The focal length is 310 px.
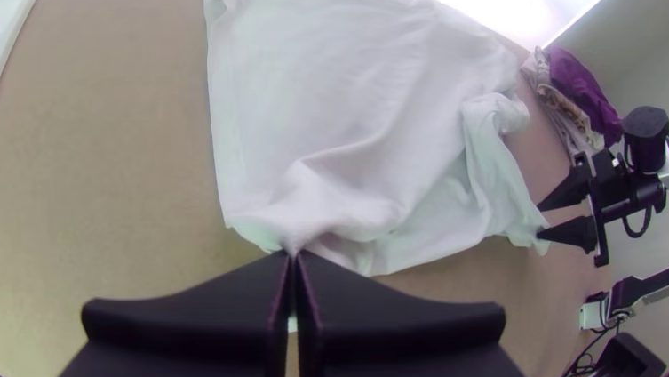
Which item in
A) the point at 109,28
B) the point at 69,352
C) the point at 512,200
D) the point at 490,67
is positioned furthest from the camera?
the point at 490,67

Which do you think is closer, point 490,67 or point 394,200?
point 394,200

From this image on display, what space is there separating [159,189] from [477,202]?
1.128 feet

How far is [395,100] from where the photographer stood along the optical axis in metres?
0.355

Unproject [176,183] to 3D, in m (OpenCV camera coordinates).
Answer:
(-0.129, -0.003, 0.228)

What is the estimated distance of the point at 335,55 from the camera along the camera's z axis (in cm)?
34.5

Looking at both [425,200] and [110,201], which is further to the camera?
[425,200]

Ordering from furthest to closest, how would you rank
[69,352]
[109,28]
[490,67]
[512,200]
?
[490,67] > [512,200] > [109,28] > [69,352]

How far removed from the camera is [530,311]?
0.360m

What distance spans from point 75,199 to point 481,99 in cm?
48.5

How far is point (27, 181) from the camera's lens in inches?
6.50

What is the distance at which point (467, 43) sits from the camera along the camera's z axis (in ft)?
1.537

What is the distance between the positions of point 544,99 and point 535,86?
36 millimetres

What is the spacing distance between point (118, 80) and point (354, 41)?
28.9 cm

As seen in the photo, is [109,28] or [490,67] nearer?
[109,28]

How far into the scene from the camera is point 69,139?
0.194 metres

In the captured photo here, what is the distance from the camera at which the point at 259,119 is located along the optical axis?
0.277 metres

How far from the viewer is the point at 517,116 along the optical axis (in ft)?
1.308

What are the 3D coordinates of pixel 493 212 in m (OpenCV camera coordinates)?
(0.199, 0.031, 0.344)

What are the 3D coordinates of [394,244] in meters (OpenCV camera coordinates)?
(0.058, 0.054, 0.290)

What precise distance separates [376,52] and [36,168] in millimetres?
413

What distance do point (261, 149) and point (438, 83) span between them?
11.05 inches

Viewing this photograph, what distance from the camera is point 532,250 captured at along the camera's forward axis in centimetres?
39.5
